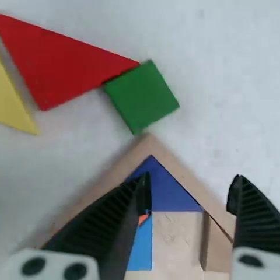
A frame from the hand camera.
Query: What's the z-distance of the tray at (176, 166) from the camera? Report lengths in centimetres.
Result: roughly 16.9 centimetres
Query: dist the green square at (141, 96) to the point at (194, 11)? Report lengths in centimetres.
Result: roughly 7.0 centimetres
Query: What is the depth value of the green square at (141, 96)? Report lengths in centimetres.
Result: roughly 16.6 centimetres
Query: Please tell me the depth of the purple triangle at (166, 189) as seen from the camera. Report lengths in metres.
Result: roughly 0.169 metres
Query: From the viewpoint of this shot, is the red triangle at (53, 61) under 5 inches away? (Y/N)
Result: N
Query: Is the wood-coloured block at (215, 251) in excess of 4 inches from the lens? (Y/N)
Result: Y
